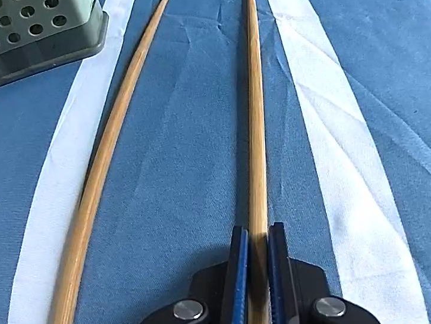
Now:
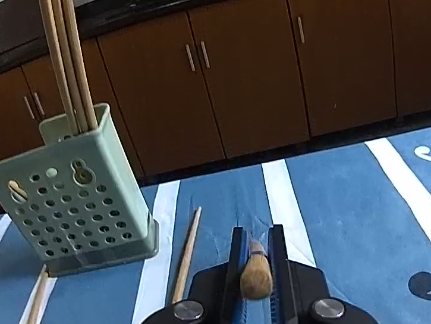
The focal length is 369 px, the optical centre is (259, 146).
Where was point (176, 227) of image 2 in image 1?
[133, 18]
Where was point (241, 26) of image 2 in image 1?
out of view
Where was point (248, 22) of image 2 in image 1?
out of view
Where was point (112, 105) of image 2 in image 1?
out of view
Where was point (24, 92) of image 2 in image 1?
out of view
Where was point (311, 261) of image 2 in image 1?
[333, 58]
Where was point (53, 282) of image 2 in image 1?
out of view
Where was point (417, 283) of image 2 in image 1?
out of view
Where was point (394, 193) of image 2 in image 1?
out of view
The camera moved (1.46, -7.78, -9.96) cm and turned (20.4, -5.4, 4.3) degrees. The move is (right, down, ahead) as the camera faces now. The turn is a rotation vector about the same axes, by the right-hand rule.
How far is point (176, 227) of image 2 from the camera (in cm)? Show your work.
In image 1: (133, 18)
Lens distortion: too large to triangulate
Estimated depth ≈ 37.1 cm
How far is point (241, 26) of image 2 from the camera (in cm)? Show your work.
In image 1: out of view, so can't triangulate
Estimated depth ≈ 133.9 cm
